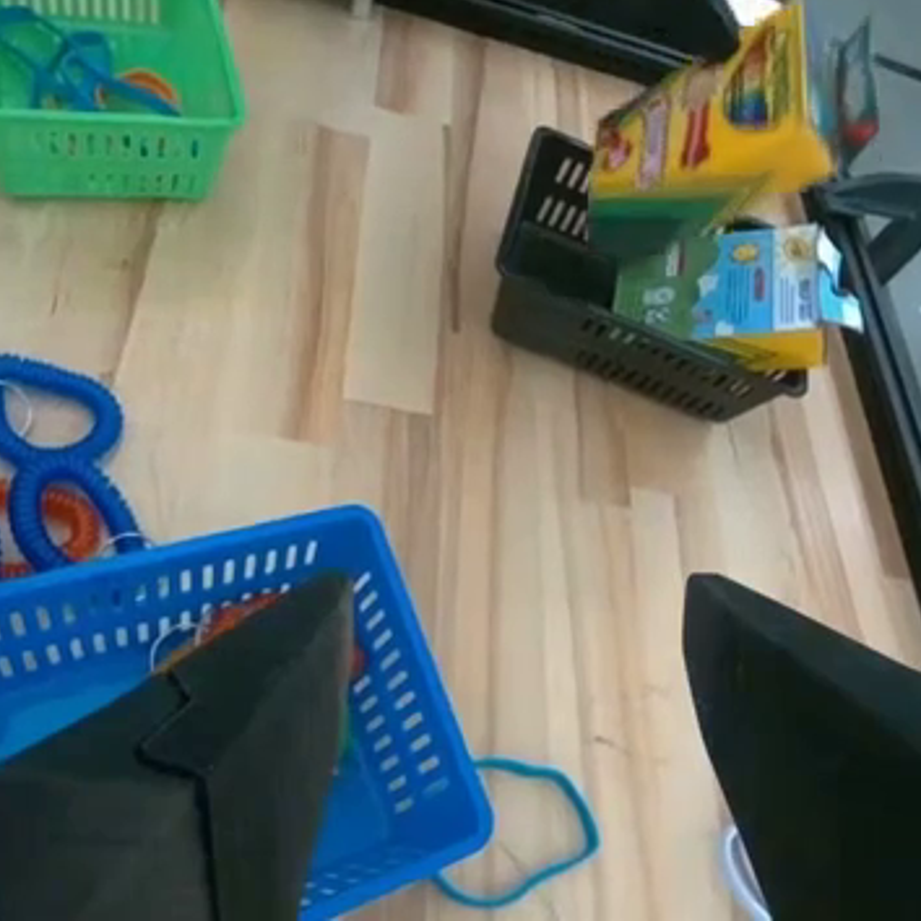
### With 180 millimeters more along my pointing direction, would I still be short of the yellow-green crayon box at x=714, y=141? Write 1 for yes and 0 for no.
1

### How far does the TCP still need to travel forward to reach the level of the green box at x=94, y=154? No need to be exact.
around 284 millimeters

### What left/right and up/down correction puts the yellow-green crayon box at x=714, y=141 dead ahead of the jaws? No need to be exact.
88 millimeters to the right; 56 millimeters up

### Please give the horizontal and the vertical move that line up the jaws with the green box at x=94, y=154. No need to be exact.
165 millimeters to the left; 51 millimeters up

